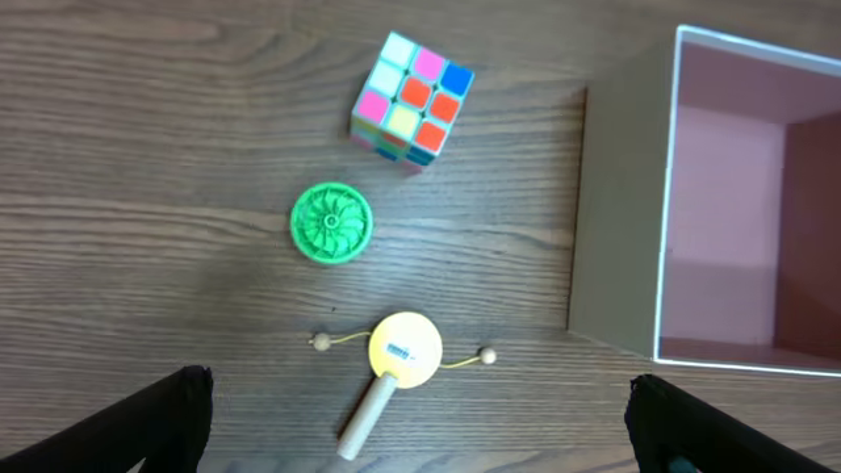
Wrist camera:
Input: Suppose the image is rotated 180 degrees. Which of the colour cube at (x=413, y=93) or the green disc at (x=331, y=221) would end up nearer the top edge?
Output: the green disc
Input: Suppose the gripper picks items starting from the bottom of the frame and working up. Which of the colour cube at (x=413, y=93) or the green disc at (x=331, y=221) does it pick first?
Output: the green disc
